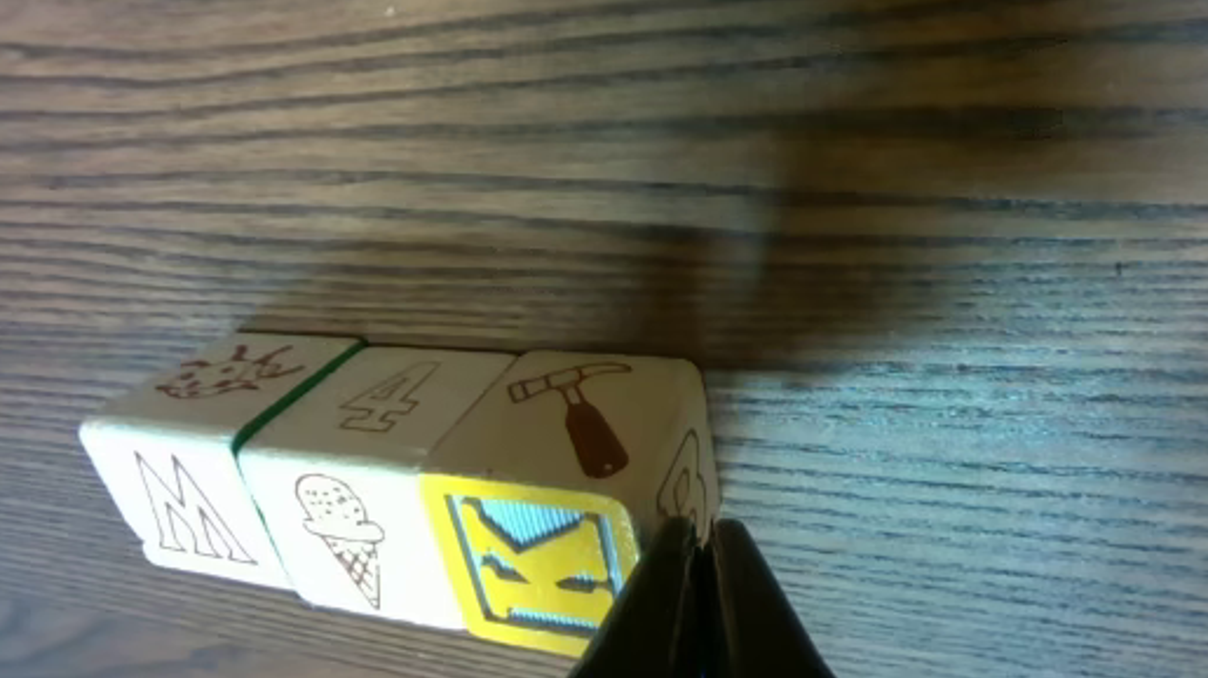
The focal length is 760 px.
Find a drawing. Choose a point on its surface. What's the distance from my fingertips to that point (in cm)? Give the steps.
Where the fingertips would meet: at (698, 559), depth ≈ 9.5 cm
Drawing: at (338, 521), depth ≈ 10.3 cm
Ahead = object depth - fingertip depth = 10.3 - 9.5 = 0.8 cm
Right of the fingertips ≈ -4.9 cm
Down from the fingertips ≈ -0.2 cm
Distance = √(ahead² + right² + down²) = √(0.8² + (-4.9)² + (-0.2)²) = 5.0 cm
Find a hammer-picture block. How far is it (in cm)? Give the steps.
Pixel: (573, 460)
Opposite edges: (458, 594), (691, 365)
Size in the image = √((691 - 458)² + (594 - 365)²) = 327 px
Real size ≈ 4.4 cm
Depth = focal length · real size / size in the image = 760 · 4.4 / 327 = 10.2 cm
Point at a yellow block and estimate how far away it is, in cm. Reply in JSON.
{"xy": [535, 543], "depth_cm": 9.4}
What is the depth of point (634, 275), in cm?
10.9
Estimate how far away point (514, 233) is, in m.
0.11
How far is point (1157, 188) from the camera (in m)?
0.09
